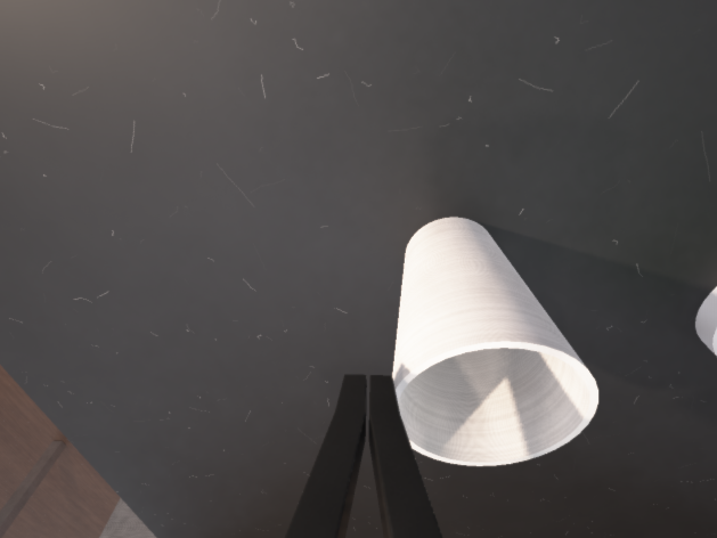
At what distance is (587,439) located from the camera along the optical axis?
0.348m

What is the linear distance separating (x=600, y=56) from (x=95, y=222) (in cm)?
29.3

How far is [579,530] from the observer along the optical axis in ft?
1.482

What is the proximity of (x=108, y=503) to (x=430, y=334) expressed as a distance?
2700 millimetres

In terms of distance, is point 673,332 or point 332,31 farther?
point 673,332

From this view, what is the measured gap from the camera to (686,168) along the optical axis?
20.5 cm

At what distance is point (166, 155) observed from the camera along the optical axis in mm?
215

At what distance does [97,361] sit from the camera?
32.1 cm

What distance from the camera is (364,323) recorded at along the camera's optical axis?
28.0 centimetres

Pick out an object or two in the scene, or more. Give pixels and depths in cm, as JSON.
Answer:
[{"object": "cup", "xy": [485, 384], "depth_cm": 19.9}]

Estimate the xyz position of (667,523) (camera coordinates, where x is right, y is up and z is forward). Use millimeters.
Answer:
(346, -285, 431)

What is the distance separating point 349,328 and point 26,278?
23.1 centimetres

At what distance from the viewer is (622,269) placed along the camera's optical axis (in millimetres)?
243

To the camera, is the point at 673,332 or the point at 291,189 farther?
the point at 673,332

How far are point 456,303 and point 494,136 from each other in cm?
10.0

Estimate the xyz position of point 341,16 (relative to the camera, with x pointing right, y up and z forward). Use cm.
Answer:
(-0.8, 11.4, 17.4)

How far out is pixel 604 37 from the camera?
0.568 ft

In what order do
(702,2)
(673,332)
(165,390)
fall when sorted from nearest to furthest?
(702,2) → (673,332) → (165,390)
